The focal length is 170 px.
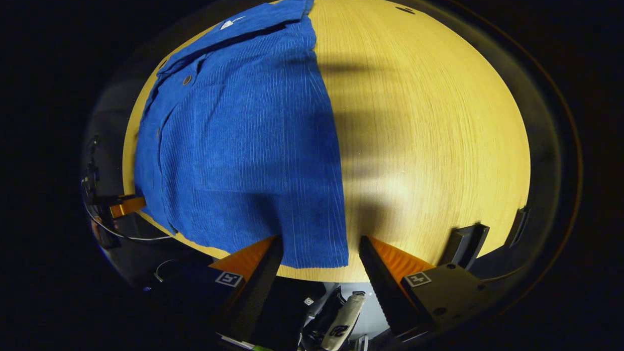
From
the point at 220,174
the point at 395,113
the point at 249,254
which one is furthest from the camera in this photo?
the point at 220,174

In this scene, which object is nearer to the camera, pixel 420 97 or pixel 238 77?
pixel 420 97

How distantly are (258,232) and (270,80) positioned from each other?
178 mm

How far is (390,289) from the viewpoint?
0.06 meters

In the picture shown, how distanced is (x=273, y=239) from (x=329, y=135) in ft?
0.38

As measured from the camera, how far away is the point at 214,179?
15.8 centimetres

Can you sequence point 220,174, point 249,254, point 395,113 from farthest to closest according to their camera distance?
point 220,174
point 395,113
point 249,254

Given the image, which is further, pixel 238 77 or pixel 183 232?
pixel 183 232

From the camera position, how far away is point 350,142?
13.5 centimetres

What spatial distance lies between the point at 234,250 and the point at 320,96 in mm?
213

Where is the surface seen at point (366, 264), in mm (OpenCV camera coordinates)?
(47, 87, 113)

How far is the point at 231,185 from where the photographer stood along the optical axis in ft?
0.51

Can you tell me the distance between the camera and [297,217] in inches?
5.54

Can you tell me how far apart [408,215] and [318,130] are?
0.12 meters

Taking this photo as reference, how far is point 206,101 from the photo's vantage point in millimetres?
148

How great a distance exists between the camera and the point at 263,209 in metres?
0.15

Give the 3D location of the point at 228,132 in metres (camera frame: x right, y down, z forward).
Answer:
(-0.089, -0.053, 0.150)

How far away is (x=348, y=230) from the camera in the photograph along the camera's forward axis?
138mm

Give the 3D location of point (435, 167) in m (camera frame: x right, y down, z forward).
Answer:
(0.116, -0.009, 0.119)

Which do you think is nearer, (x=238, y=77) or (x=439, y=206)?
(x=439, y=206)

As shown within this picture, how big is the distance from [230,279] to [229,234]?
0.11 metres

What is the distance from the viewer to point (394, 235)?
0.428ft

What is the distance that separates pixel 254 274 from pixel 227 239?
0.11 metres
